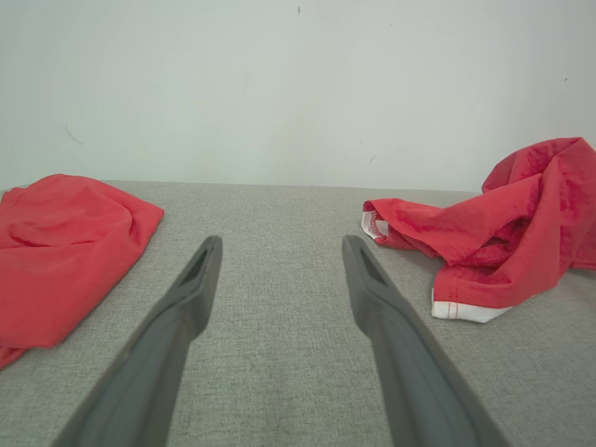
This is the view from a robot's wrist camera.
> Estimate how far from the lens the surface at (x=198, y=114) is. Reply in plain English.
Close to 500 mm.
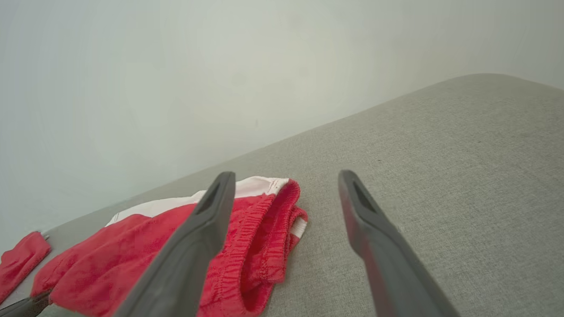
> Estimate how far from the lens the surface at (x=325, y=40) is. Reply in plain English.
Close to 507 mm.
